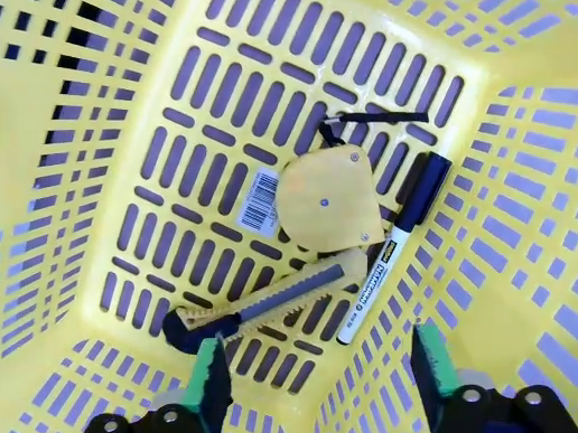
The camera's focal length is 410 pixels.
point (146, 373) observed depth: 259 mm.
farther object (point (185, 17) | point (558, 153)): Point (185, 17).
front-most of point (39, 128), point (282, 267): Point (39, 128).
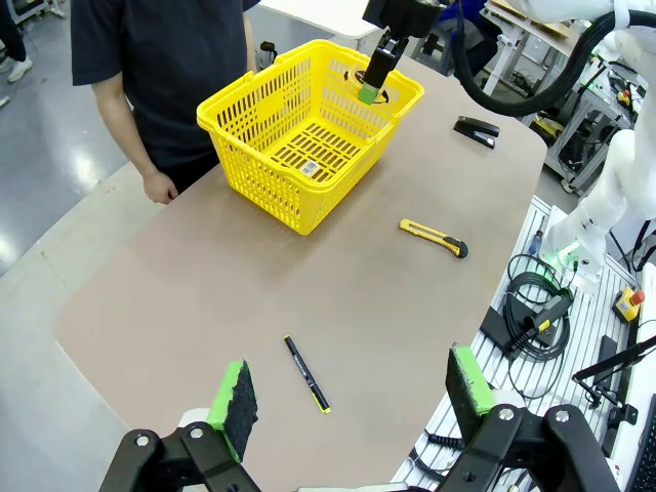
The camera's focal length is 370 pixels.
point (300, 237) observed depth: 665 mm.
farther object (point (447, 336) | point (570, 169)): Point (570, 169).
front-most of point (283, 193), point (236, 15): Point (283, 193).
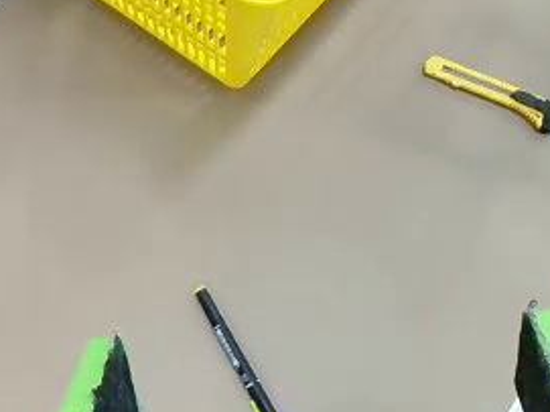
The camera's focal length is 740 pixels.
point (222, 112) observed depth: 648 mm.
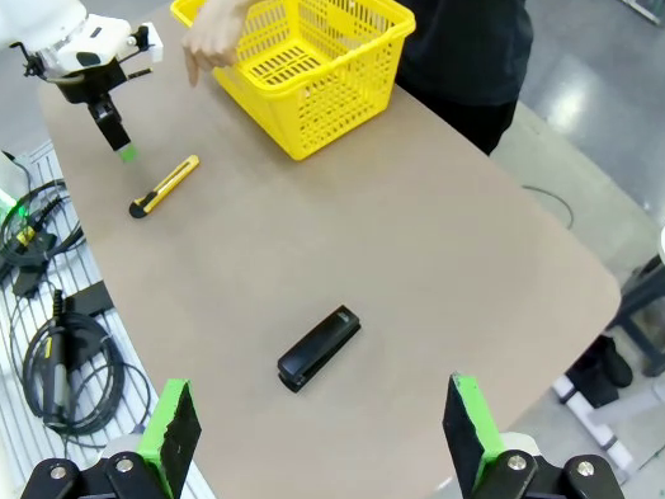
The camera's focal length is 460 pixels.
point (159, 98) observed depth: 835 mm.
